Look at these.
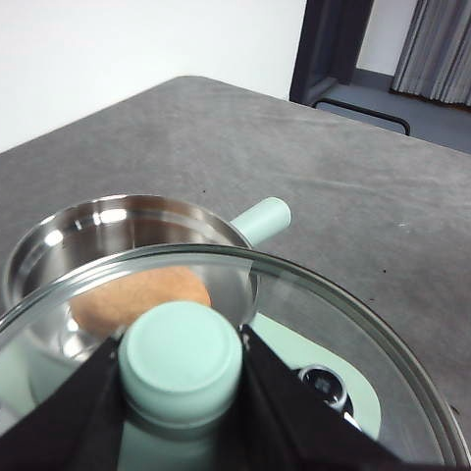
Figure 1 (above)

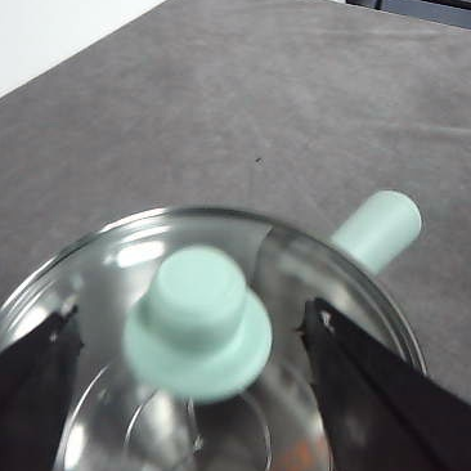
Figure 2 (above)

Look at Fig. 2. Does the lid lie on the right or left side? left
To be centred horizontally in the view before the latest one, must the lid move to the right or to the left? left
